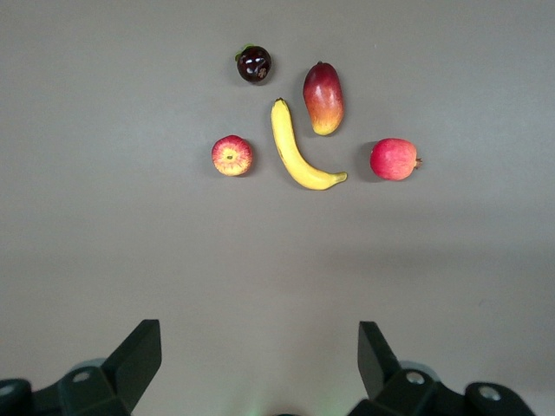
the spot at pixel (22, 316) vs the spot at pixel (525, 127) nearer = the spot at pixel (525, 127)
direct distance the spot at pixel (128, 197)–the spot at pixel (254, 328) = 37 cm
the spot at pixel (142, 319) depth estimate = 71 cm
depth of the spot at pixel (128, 197) = 67 cm
estimated depth of the spot at pixel (355, 249) = 66 cm
